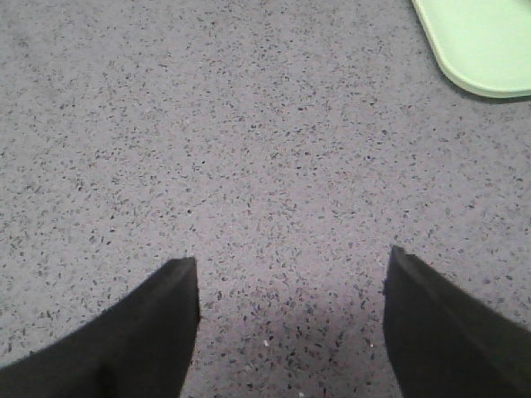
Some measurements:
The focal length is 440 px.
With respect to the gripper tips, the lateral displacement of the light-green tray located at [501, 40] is 147mm right.
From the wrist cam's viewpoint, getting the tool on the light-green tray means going up.
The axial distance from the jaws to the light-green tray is 216mm.
